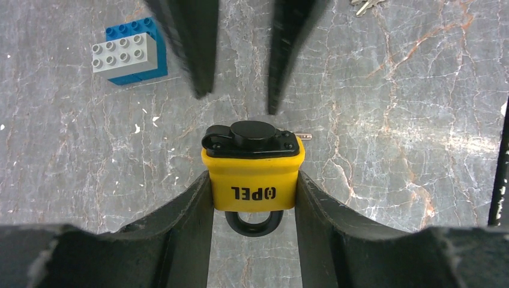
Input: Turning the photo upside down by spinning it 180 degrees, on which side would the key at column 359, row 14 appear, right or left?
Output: left
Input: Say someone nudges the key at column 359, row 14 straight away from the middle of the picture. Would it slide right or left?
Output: right
